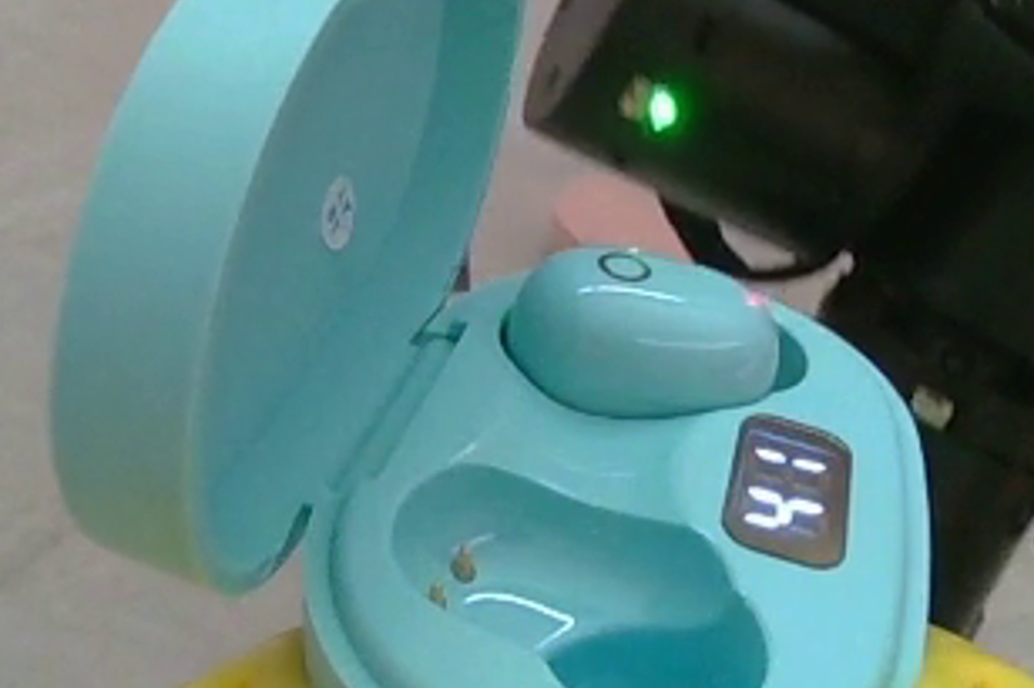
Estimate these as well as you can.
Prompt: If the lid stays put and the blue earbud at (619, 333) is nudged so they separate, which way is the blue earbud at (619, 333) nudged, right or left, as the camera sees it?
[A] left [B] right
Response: [B]

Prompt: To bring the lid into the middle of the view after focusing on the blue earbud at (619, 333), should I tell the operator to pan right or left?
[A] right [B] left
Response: [B]

